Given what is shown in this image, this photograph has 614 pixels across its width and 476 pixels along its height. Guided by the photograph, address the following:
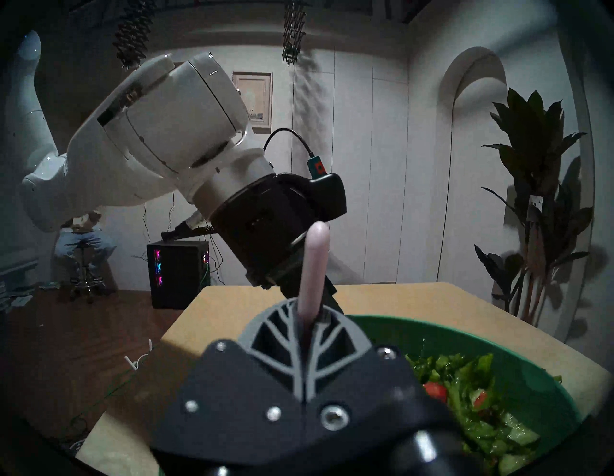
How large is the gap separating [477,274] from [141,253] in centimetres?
306.7

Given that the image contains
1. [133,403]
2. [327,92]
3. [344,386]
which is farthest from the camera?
[327,92]

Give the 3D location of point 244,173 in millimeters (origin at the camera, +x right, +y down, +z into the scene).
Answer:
(-47, -51, 182)

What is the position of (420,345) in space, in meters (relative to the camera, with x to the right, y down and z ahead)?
(0.112, 0.103, 0.212)

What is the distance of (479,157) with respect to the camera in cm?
165.0

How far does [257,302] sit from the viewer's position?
440 mm

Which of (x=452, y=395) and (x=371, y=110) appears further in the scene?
(x=371, y=110)

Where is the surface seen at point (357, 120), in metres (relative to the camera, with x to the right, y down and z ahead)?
(0.539, -1.175, 2.241)

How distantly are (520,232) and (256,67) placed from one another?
2.509 metres

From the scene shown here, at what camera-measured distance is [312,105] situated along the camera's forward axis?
218.1 centimetres

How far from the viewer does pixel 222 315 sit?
15.16 inches

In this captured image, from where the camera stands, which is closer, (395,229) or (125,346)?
(125,346)

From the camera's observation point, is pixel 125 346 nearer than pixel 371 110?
Yes

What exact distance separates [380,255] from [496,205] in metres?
1.203

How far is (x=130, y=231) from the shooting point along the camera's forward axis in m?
2.196

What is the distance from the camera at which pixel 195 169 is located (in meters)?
0.191

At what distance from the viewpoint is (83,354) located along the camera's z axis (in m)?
1.175

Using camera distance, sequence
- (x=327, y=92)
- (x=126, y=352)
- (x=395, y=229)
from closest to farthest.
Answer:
1. (x=126, y=352)
2. (x=327, y=92)
3. (x=395, y=229)

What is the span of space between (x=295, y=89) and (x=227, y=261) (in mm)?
1814

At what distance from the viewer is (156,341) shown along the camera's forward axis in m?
1.465

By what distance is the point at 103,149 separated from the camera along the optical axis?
0.184 meters

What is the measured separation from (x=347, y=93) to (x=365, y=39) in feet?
2.128

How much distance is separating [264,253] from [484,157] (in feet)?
6.889
